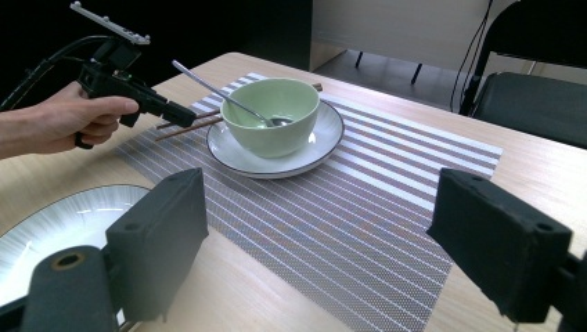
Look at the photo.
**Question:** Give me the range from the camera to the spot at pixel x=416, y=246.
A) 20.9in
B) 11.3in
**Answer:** B

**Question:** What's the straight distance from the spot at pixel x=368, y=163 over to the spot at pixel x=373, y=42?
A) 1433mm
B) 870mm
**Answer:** A

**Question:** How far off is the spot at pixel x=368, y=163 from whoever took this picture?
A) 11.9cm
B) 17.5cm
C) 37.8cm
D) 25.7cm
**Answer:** C

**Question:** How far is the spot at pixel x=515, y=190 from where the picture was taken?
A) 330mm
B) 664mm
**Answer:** A

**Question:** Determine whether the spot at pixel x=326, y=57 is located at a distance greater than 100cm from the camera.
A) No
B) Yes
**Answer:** B

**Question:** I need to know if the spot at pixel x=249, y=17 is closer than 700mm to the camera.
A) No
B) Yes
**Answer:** A

